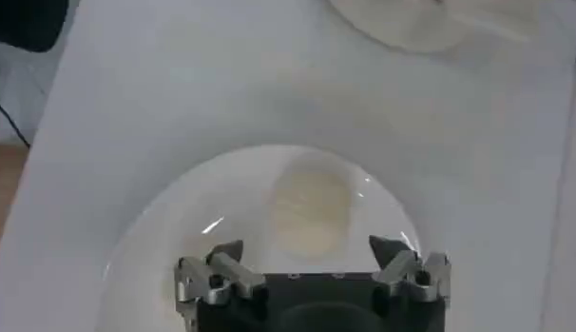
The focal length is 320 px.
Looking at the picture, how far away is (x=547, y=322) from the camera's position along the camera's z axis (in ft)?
1.250

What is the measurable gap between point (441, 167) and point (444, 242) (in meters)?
0.087

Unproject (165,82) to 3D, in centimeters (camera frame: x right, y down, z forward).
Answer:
(-11.3, -7.7, 29.4)

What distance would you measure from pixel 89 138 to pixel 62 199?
55 millimetres

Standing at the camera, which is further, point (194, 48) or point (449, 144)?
point (449, 144)

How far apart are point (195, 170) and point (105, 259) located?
0.352 ft

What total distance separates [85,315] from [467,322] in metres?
0.399

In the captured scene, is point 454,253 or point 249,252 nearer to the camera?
point 249,252

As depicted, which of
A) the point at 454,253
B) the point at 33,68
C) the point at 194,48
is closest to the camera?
the point at 194,48

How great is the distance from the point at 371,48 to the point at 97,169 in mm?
302

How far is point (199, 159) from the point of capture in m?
0.297

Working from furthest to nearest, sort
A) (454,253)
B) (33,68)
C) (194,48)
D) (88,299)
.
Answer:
(33,68), (454,253), (194,48), (88,299)

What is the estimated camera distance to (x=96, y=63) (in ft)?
0.918

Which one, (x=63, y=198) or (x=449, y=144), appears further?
(x=449, y=144)

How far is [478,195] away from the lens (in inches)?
14.84

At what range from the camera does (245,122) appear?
12.27 inches

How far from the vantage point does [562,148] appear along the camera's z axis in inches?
16.27

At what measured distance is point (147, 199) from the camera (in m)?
0.282

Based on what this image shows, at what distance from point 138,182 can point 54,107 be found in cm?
9.1

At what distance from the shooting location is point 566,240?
0.391m

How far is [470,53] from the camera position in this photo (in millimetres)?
389

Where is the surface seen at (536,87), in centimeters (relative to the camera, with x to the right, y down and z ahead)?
(33.2, -10.4, 41.0)

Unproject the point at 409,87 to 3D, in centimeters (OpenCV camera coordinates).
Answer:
(14.1, -9.2, 36.4)
